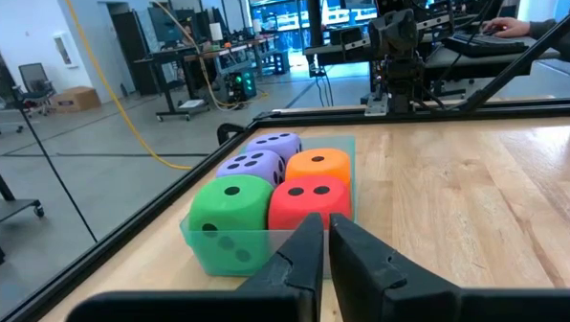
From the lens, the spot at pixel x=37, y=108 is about 5609 mm away.
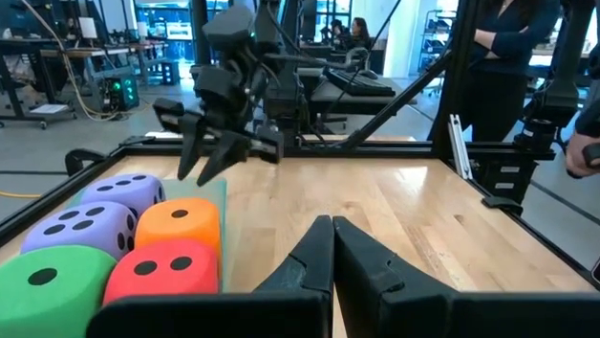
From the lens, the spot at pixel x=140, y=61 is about 4888 mm away.
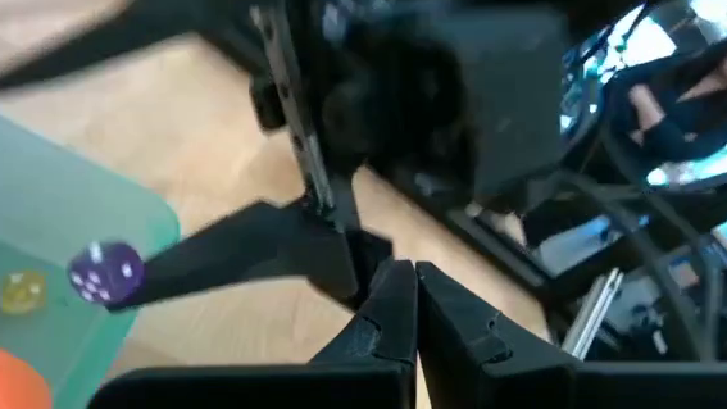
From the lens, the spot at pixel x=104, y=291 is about 124 mm away.
